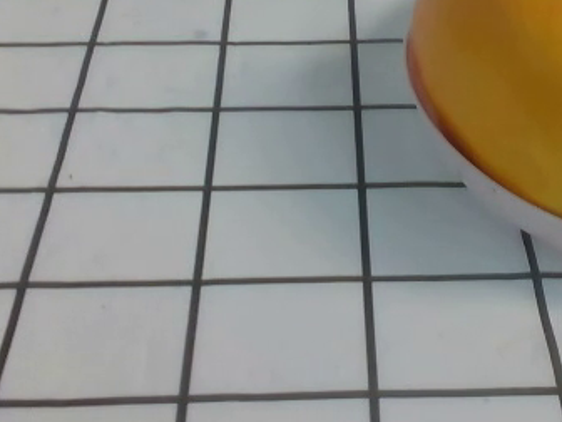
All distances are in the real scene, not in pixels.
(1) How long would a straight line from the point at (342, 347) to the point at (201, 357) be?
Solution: 0.037 m
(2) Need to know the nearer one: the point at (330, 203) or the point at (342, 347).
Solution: the point at (342, 347)
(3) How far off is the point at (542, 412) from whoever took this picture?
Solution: 0.251 m
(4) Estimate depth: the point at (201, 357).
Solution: 0.271 m
